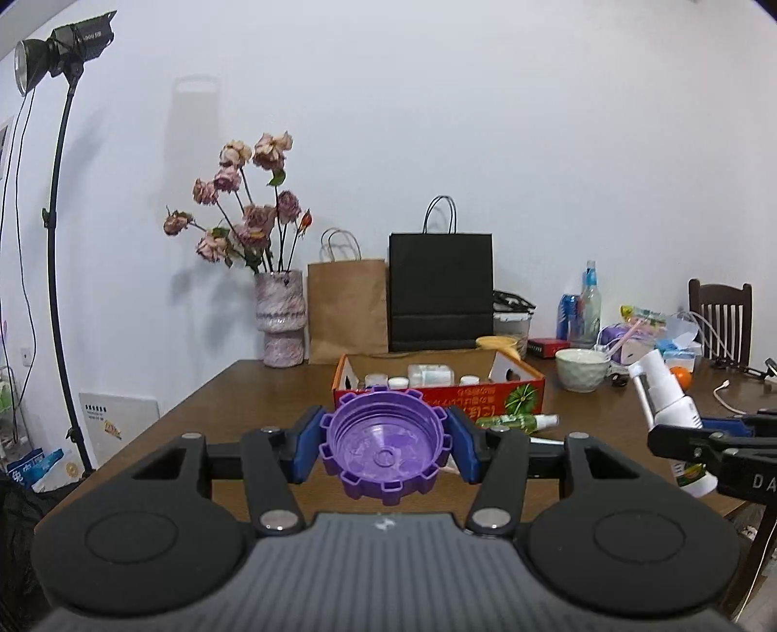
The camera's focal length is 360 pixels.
Ignore everything else; how wide is the purple cap? A rough figure will do.
=> Roughly 46 millimetres.
how far away is the cardboard box at pixel (511,385) from the camera in this shot
A rough figure will do.
=> Roughly 528 millimetres.
